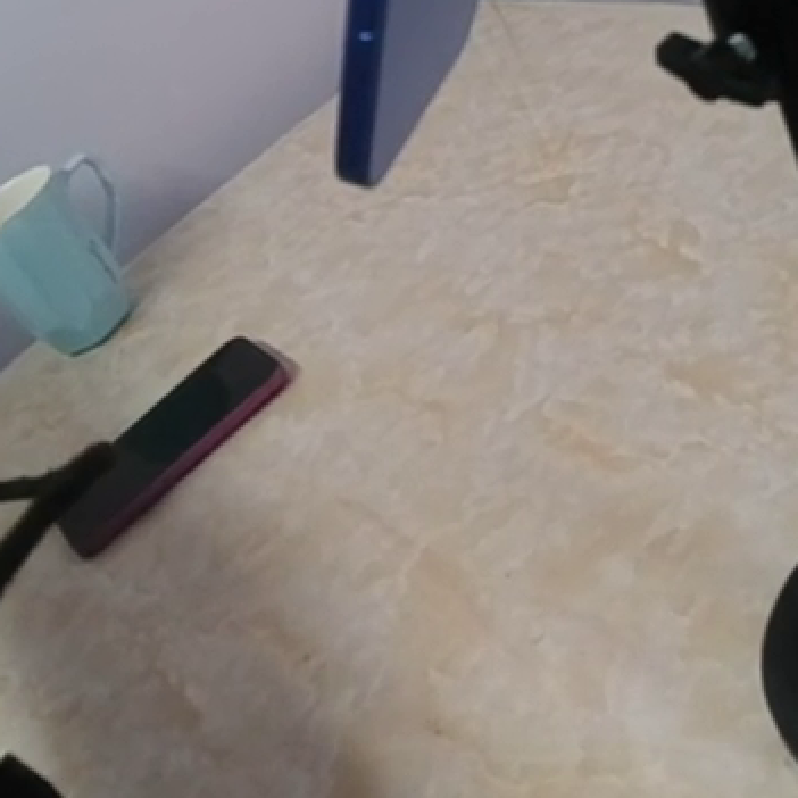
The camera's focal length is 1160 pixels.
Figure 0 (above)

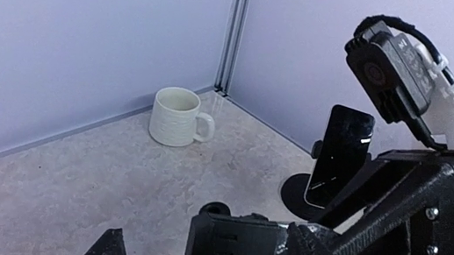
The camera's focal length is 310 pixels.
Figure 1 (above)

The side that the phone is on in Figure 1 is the right.
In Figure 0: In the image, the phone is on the left.
